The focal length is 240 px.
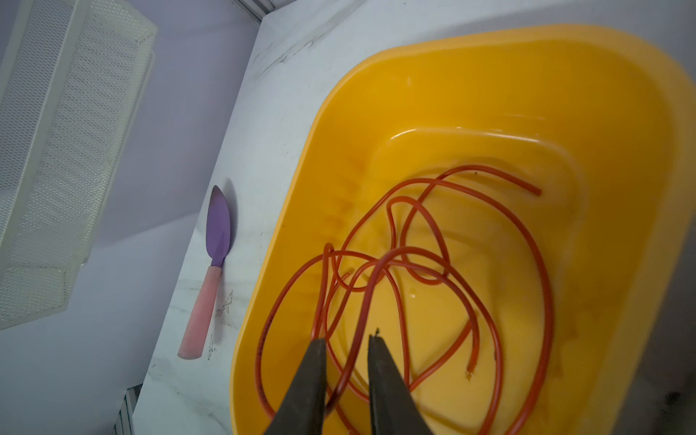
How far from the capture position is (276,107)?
334mm

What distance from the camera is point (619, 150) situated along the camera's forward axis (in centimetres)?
9.2

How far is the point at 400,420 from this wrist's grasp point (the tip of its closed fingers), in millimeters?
39

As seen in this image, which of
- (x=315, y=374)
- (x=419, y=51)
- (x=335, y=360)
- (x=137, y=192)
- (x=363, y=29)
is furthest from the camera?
(x=137, y=192)

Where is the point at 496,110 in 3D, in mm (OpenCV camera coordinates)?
(83, -51, 132)

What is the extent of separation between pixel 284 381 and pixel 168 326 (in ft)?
1.129

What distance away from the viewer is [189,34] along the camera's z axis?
395mm

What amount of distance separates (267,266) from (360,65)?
0.136m

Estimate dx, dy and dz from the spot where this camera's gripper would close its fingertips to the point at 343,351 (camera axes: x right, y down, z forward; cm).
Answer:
(0.1, 5.1, 9.4)

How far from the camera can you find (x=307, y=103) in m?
0.290

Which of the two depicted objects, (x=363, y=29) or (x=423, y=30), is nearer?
(x=423, y=30)

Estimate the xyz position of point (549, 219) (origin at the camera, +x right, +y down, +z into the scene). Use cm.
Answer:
(10.6, 0.4, 12.6)

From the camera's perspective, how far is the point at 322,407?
0.081 metres

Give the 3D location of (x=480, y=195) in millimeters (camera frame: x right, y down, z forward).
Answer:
(80, -8, 143)

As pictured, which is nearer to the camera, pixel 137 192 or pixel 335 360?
pixel 335 360

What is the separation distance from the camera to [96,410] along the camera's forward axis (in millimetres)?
448

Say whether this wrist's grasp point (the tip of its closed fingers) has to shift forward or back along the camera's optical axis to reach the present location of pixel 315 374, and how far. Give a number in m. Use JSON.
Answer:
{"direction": "back", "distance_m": 0.021}

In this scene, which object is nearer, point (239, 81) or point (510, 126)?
point (510, 126)

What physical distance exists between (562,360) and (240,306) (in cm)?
29.1

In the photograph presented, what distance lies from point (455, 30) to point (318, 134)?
132 millimetres

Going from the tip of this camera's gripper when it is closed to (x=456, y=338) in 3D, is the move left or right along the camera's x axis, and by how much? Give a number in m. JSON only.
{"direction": "right", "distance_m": 0.067}

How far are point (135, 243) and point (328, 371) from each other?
1.378 feet

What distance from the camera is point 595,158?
110 mm

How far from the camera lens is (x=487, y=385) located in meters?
0.129

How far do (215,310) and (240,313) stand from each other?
0.061 meters

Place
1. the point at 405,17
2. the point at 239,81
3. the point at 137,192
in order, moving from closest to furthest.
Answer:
the point at 405,17
the point at 137,192
the point at 239,81

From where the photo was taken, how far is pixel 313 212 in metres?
0.181
